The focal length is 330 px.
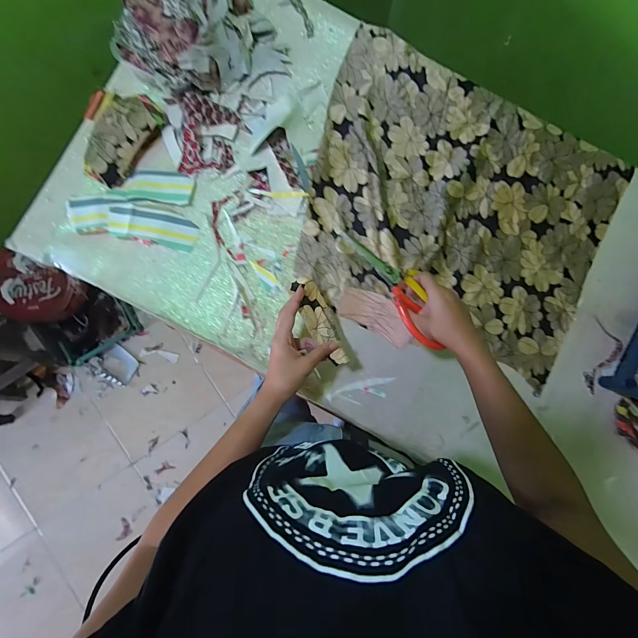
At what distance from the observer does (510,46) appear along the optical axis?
2.822ft

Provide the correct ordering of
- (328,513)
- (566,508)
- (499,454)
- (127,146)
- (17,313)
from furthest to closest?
(17,313), (127,146), (499,454), (566,508), (328,513)

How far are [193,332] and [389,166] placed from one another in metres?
0.417

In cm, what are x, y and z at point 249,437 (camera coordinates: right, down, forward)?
(-8.1, 13.8, 37.9)

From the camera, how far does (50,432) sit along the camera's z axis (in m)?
1.207

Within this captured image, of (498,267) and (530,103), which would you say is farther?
(530,103)

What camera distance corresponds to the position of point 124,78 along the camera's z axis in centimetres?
52.7

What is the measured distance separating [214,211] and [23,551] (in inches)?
58.15

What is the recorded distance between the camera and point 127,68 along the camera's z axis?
0.520 metres

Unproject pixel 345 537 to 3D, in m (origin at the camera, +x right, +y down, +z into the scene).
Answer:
(0.016, 0.132, 0.197)

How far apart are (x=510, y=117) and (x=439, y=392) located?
47.1cm

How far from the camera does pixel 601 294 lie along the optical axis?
540mm

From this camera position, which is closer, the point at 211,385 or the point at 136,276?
the point at 136,276

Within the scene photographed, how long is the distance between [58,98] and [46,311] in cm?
66.3

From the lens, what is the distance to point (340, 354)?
0.443 m

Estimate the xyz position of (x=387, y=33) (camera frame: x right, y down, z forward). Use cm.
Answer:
(11.6, -47.9, 54.7)

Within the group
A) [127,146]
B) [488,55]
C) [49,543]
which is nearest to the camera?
[127,146]

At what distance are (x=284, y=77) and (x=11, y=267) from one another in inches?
43.09

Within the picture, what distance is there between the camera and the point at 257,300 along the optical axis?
52.2 centimetres

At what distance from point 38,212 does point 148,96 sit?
0.827 feet

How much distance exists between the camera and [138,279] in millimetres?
522

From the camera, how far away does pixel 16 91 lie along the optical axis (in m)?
0.688

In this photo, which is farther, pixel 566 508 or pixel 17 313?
pixel 17 313
